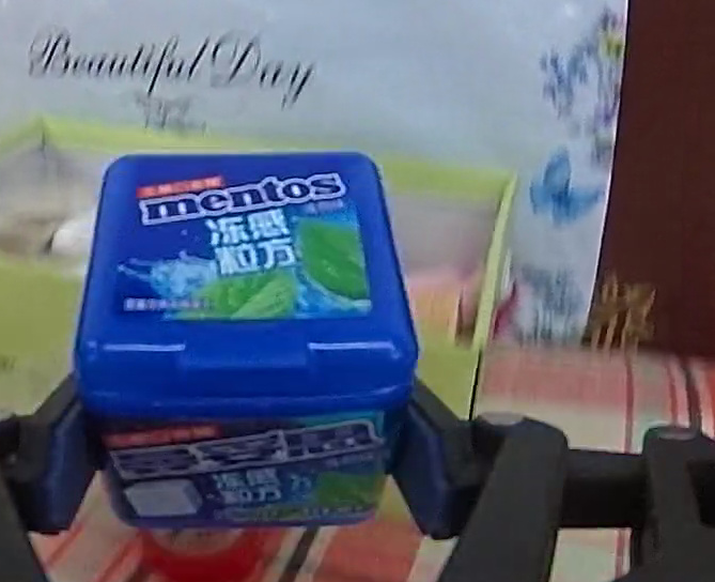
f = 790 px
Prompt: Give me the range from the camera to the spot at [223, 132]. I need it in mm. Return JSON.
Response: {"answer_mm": 418}

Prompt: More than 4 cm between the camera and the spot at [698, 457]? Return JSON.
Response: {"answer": true}

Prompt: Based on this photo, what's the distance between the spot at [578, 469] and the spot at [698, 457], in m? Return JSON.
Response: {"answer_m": 0.015}

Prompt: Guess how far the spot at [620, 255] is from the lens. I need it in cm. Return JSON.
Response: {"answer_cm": 40.0}

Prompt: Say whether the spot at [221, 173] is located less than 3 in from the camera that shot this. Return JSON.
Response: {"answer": false}

